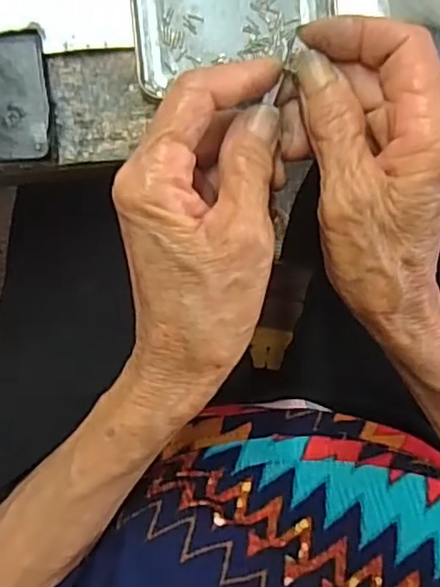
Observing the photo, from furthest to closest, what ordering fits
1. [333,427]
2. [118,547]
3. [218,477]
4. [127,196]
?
[333,427] > [218,477] > [118,547] > [127,196]

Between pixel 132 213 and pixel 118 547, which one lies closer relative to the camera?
pixel 132 213

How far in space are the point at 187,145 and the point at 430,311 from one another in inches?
4.46

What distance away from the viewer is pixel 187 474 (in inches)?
12.35

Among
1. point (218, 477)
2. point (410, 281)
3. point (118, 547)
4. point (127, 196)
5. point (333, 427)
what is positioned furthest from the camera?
point (333, 427)

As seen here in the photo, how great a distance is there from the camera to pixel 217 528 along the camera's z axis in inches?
10.78

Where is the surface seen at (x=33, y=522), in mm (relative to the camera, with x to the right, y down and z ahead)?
(-70, 86, 260)

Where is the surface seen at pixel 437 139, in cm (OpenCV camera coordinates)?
(7.5, -5.3, 21.6)

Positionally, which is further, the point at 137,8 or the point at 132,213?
the point at 137,8

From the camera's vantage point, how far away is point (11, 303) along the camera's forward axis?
0.458m

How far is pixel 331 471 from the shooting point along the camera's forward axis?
0.995 feet

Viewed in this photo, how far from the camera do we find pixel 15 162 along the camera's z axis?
0.295 metres

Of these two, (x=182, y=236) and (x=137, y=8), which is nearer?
(x=182, y=236)

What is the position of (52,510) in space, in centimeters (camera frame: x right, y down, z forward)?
(-6.3, 8.1, 25.6)

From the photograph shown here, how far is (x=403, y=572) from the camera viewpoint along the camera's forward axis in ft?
0.852

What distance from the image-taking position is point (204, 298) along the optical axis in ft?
0.717

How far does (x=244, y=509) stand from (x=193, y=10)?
233 millimetres

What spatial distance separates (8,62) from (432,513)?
27.0 centimetres

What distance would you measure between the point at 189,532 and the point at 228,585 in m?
0.028

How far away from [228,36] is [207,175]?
9.6cm

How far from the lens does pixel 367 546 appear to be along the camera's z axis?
0.908 feet

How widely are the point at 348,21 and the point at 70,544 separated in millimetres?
220

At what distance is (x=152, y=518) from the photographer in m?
0.280
